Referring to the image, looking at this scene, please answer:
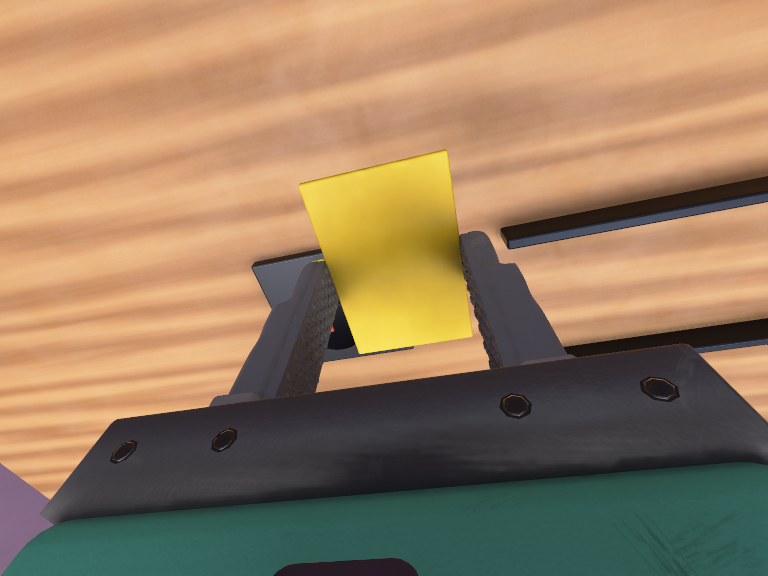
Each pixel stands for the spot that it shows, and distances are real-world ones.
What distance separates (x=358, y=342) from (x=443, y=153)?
0.092 m

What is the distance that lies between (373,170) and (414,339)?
80mm

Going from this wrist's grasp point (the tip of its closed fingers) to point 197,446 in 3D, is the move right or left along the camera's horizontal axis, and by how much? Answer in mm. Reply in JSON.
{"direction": "left", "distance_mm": 38}

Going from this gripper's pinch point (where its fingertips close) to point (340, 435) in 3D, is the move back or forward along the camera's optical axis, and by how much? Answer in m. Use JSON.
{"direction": "back", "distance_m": 0.093}

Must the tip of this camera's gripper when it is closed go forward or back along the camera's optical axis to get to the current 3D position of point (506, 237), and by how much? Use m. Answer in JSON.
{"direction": "forward", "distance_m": 0.124}

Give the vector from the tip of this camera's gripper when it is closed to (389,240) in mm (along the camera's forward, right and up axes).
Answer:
(-10, -3, 10)

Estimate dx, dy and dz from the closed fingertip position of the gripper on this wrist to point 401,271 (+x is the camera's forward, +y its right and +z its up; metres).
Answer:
(-0.002, 0.002, -0.002)

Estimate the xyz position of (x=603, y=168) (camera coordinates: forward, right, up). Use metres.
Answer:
(0.265, 0.160, 0.087)

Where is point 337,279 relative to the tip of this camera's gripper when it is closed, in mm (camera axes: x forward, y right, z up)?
(1, -25, -5)

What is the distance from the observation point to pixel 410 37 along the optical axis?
0.742 feet

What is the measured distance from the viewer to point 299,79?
0.241 m

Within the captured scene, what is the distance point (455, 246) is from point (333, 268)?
0.166ft

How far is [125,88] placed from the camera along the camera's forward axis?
24.7 centimetres

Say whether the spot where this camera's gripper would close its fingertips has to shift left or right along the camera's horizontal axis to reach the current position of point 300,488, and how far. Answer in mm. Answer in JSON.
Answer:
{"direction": "left", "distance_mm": 17}

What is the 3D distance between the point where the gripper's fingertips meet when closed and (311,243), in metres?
0.170

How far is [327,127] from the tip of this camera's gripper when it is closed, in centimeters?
15.4

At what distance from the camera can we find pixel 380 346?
17.3 centimetres

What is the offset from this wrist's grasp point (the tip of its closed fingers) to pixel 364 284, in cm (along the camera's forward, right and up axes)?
(0.2, -1.3, -0.7)

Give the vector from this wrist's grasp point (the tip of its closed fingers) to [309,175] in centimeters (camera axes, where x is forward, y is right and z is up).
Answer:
(12.3, -6.2, 7.7)

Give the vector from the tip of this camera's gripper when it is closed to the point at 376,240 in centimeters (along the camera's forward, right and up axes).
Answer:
(-1.0, -0.8, 1.0)
